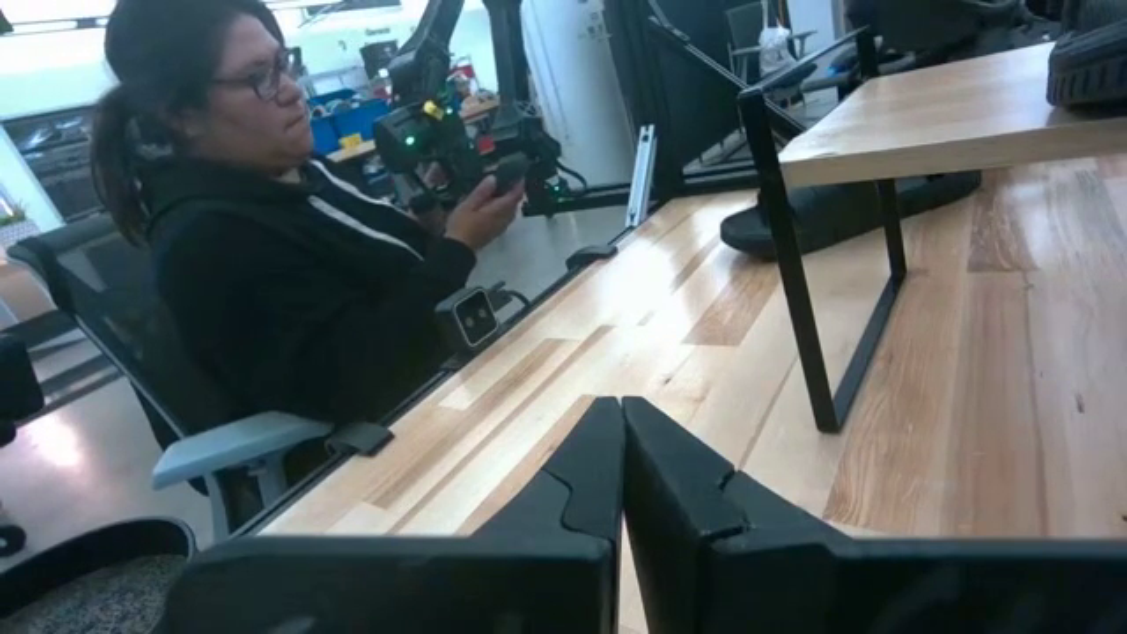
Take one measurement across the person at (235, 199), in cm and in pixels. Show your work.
Actual size ~ 39.3 cm
Endpoints: (99, 106), (439, 339)
Size in the image = sqrt((439 - 99)**2 + (339 - 106)**2) = 412 px
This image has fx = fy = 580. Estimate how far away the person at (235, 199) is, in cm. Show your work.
Distance from the camera = focal length * actual size / size in the image = 580 * 39.3 / 412 = 55.3 cm
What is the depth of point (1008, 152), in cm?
19.5
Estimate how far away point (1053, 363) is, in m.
0.30
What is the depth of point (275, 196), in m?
0.56
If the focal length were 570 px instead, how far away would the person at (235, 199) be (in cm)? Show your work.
Distance from the camera = focal length * actual size / size in the image = 570 * 39.3 / 412 = 54.4 cm
